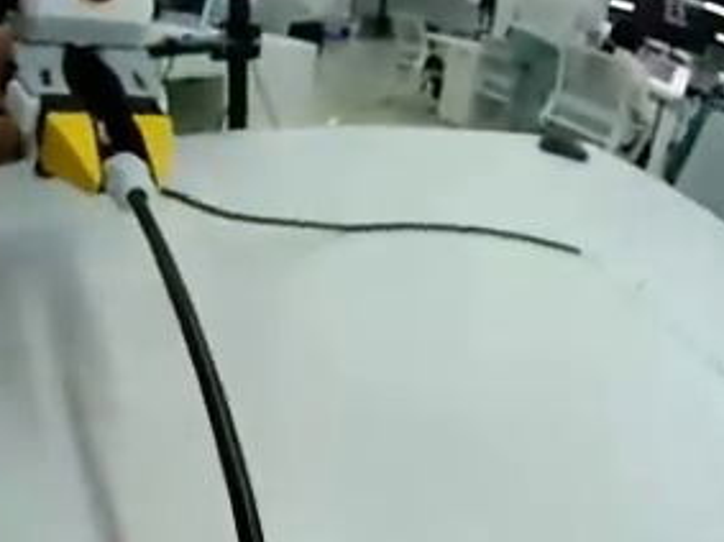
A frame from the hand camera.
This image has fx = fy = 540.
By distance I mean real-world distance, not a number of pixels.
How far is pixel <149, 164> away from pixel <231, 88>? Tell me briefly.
70.1 centimeters or so.
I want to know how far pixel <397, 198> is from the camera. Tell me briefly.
Maybe 59.2 centimeters.
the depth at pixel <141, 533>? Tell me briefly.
Close to 19.7 centimeters.
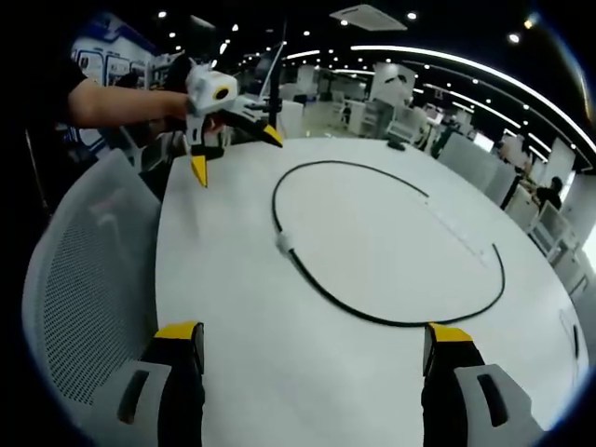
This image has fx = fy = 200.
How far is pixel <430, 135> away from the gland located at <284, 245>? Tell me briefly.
348.4 centimeters or so.
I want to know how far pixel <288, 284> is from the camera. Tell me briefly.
Maybe 24.4 centimeters.
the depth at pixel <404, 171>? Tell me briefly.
Close to 59.9 centimeters.
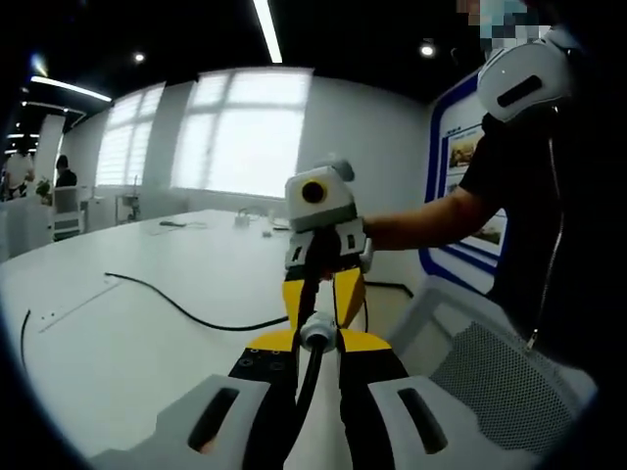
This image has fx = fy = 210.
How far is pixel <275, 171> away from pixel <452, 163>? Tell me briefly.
187.7 centimeters or so.
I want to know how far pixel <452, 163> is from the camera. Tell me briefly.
Maybe 152.8 centimeters.
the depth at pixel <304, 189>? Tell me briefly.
Close to 21.9 centimeters.
